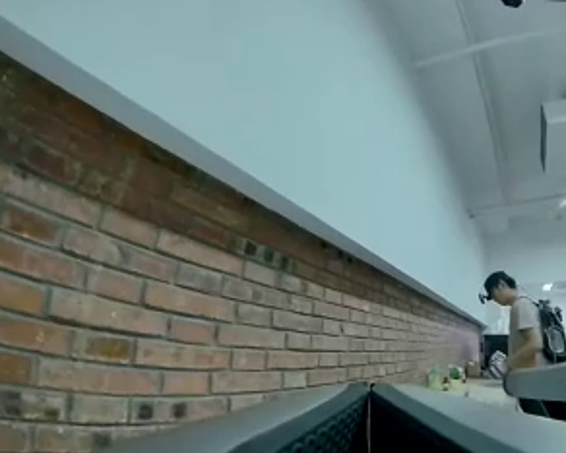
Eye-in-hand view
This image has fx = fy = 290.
the spot at pixel <464, 200> z distance from camera: 305 centimetres
range to the spot at pixel <109, 347>: 54 centimetres
camera-to-spot at pixel <117, 424> distance: 50 centimetres
the spot at pixel <460, 91> range from camera: 207 centimetres
d(the spot at pixel <483, 206>, the spot at pixel <460, 91>): 190 centimetres
nearest pick (the spot at pixel <483, 206>, the spot at pixel <258, 380>): the spot at pixel <258, 380>
sensor-to-spot at pixel <198, 392> distance: 64 centimetres
